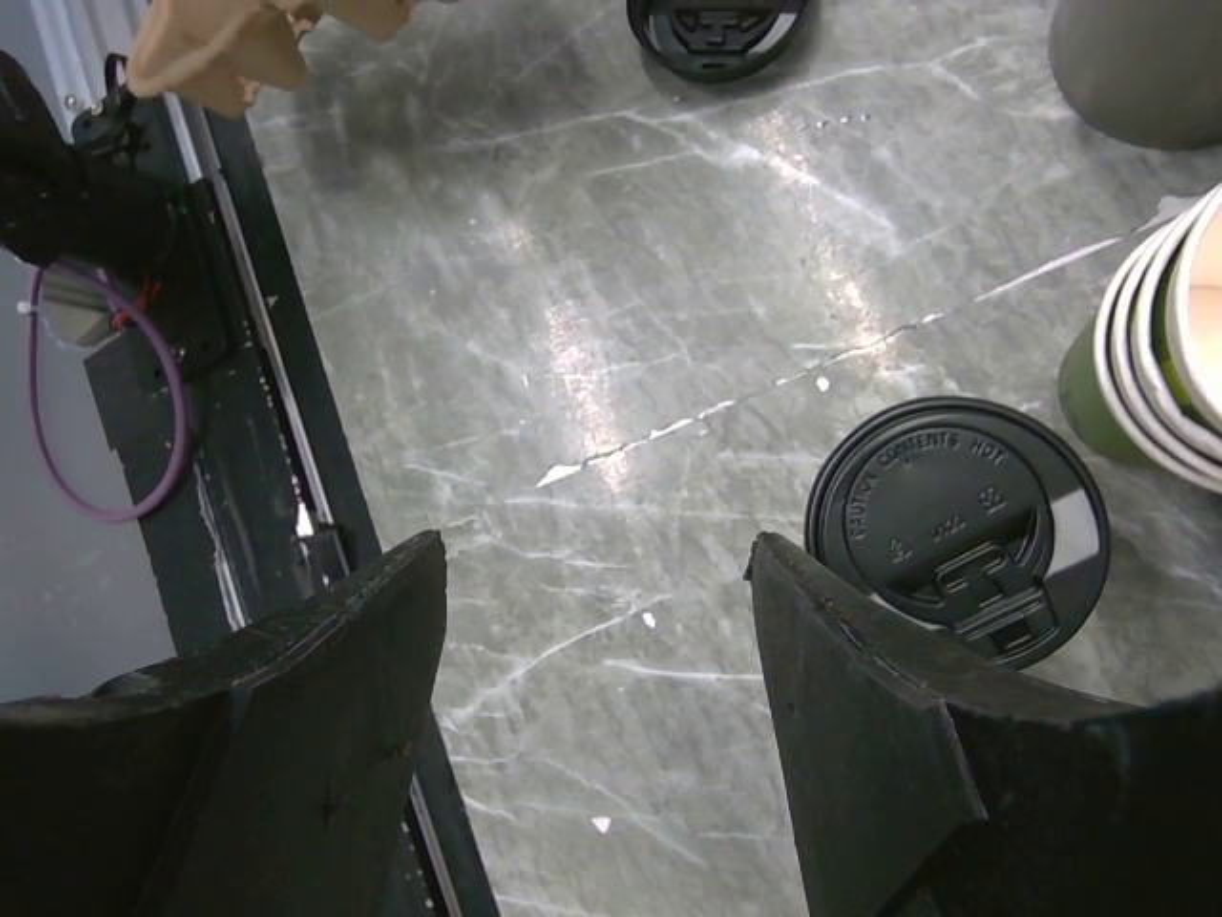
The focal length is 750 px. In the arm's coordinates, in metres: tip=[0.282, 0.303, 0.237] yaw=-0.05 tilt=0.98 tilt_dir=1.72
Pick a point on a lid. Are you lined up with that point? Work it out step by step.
Lid: pixel (957, 511)
Where the gripper would land if lowered vertically: (753, 524)
Gap right in the image ≈ 0.079 m
Gap up in the image ≈ 0.006 m
Image right, in the arm's axes = (cos(yaw), sin(yaw)) = (cos(-0.05), sin(-0.05)) = (0.999, -0.050)
Image up, in the arm's axes = (-sin(yaw), cos(yaw)) = (0.050, 0.999)
Move = gap right * image right + gap up * image up = 0.079 * (0.999, -0.050) + 0.006 * (0.050, 0.999) = (0.079, 0.002) m
Target = tip + move = (0.282, 0.303) + (0.079, 0.002) = (0.361, 0.305) m
Distance to move = sqrt(0.079^2 + 0.002^2) = 0.079 m
Lined up (within 0.02 m)? 0.079 >= 0.02, so no
